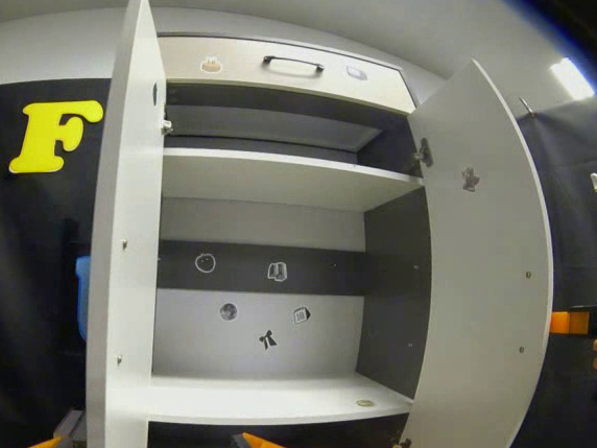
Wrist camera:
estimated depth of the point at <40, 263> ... 27.7 in.
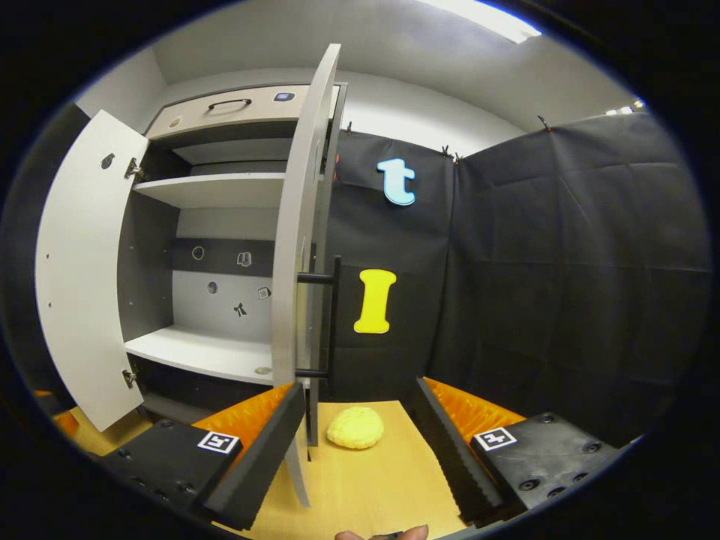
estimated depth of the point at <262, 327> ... 27.3 in.
